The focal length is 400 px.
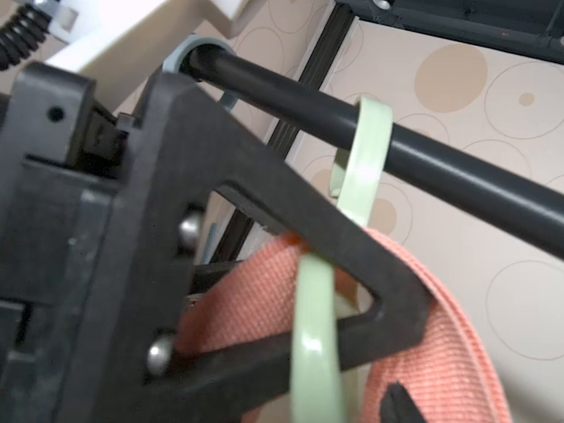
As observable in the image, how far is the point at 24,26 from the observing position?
0.121 meters

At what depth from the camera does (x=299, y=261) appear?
0.099m

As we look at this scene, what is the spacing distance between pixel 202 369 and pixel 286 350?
1.8cm

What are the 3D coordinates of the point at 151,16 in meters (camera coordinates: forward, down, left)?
(0.117, -0.054, 0.038)

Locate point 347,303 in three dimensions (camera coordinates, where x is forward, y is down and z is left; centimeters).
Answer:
(10.4, 2.2, -1.7)

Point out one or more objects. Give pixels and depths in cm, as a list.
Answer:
- pale green hook (314, 363): 8.7 cm

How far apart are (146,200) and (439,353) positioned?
0.083 metres

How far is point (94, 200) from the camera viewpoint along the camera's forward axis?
0.071 metres

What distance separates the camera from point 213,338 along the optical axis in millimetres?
96

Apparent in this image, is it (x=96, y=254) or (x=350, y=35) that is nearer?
(x=96, y=254)

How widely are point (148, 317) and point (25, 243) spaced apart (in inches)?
1.27

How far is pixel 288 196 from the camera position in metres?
0.084

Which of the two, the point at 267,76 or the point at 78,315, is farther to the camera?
the point at 267,76

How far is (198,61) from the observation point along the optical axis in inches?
8.60

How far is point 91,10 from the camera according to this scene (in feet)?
0.418

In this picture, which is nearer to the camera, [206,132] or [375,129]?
[206,132]

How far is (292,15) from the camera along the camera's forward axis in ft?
2.051
